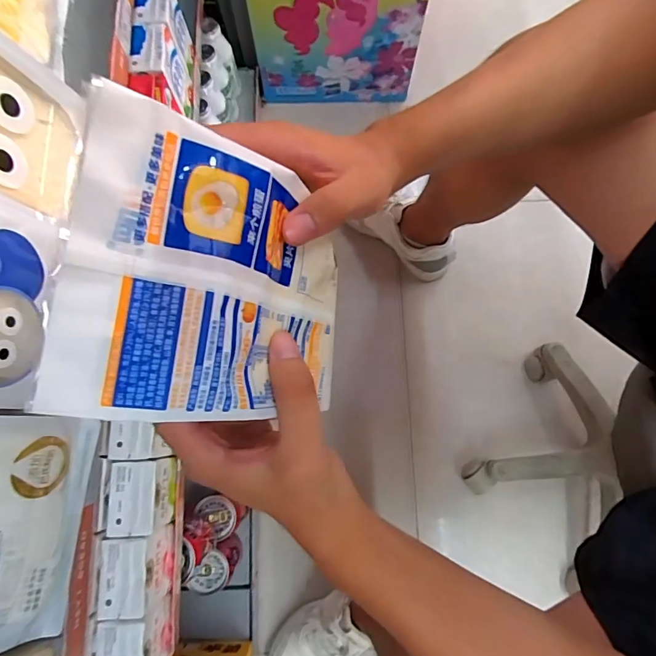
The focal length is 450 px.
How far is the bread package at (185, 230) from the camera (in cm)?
20.8
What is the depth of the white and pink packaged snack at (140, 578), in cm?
42.8
